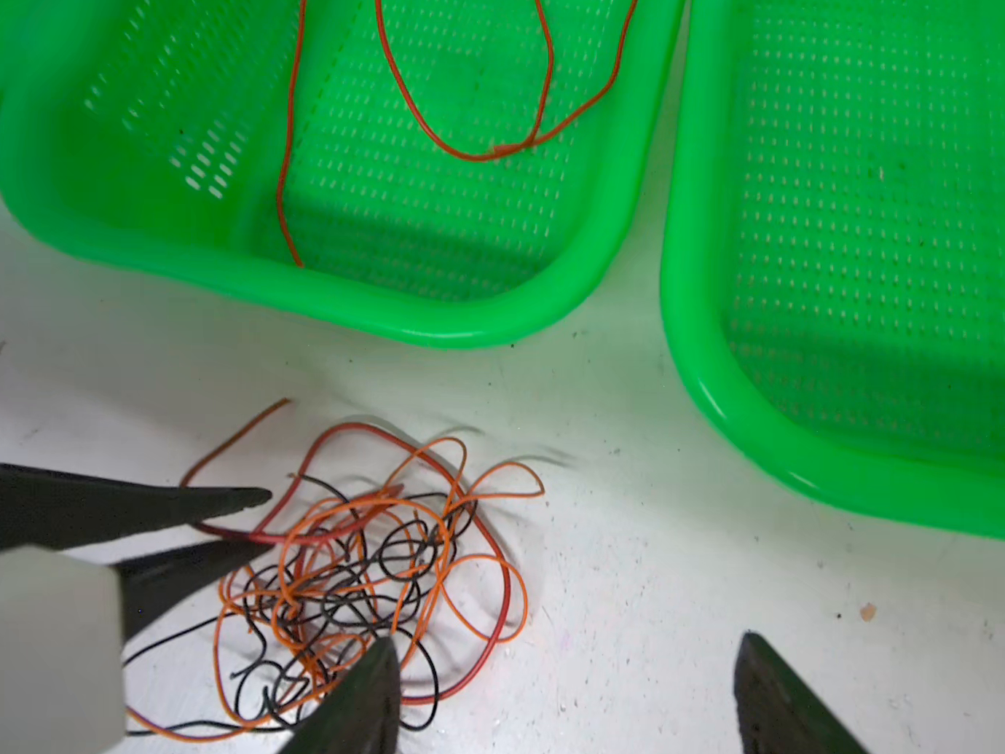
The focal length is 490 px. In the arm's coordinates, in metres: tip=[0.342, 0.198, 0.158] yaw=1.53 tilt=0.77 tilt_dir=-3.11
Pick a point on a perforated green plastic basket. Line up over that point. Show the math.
Perforated green plastic basket: pixel (977, 246)
Where the gripper would land: (575, 593)
Error right in the image: about 0.214 m
Error up in the image: about 0.161 m
Image right, in the arm's axes = (cos(yaw), sin(yaw)) = (cos(1.53), sin(1.53)) = (0.041, 0.999)
Image up, in the arm's axes = (-sin(yaw), cos(yaw)) = (-0.999, 0.041)
Move = error right * image right + error up * image up = 0.214 * (0.041, 0.999) + 0.161 * (-0.999, 0.041) = (-0.152, 0.220) m
Goal = tip + move = (0.342, 0.198) + (-0.152, 0.220) = (0.190, 0.418) m
Length of the move = sqrt((-0.152)^2 + 0.220^2) = 0.267 m
Lined up already (within 0.02 m)? 0.267 >= 0.02, so no
